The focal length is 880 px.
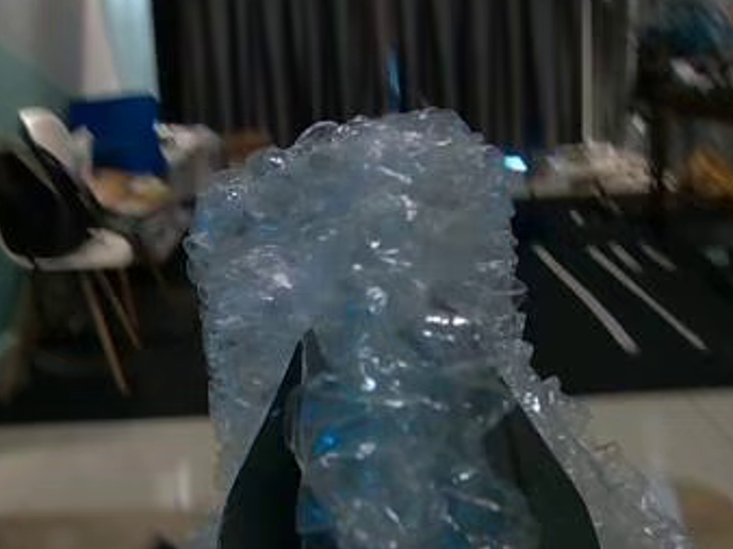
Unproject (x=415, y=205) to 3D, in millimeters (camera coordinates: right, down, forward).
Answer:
(6, -9, 114)

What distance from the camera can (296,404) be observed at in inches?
3.51

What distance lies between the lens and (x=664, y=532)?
12.7 centimetres

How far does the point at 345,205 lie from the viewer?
116 mm

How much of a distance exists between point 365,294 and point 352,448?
2.3 centimetres

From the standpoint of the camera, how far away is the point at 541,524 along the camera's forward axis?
0.259ft

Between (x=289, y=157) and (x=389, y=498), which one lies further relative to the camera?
(x=289, y=157)

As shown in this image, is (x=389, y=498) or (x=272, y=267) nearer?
(x=389, y=498)

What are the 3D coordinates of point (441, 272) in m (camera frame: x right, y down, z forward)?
(0.009, 0.000, 0.108)

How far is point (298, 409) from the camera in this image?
8.9cm

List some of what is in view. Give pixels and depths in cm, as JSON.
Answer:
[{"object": "wrap", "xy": [380, 320], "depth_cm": 9.8}]

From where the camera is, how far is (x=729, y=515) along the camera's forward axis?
0.635 meters

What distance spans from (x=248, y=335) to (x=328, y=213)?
0.064ft

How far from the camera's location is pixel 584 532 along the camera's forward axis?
0.263 ft

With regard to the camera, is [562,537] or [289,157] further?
[289,157]

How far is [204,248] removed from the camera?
0.436 ft

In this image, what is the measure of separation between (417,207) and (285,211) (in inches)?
0.75

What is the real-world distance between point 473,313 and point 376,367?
18 mm
